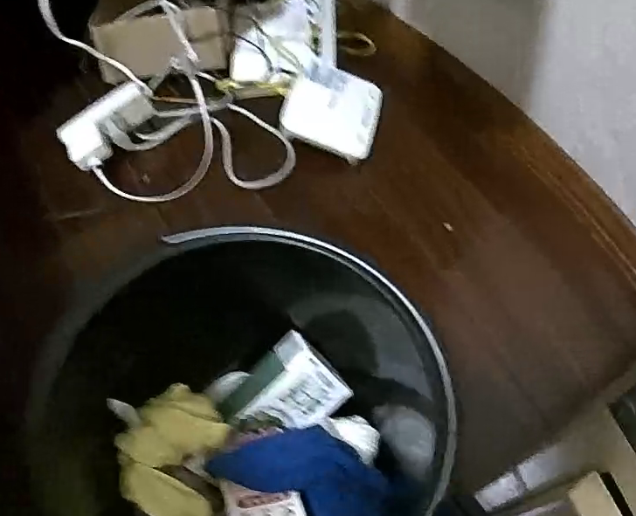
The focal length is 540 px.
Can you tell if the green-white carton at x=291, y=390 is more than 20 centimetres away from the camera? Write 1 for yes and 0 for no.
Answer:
1
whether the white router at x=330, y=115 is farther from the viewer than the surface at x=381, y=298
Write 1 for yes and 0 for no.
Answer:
1
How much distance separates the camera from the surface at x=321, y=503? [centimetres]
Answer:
~33.7 centimetres
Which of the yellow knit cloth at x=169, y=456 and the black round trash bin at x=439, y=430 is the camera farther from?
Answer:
The yellow knit cloth
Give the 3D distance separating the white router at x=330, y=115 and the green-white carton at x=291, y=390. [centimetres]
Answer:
~42.6 centimetres
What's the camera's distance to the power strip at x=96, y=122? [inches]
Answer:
~26.5 inches
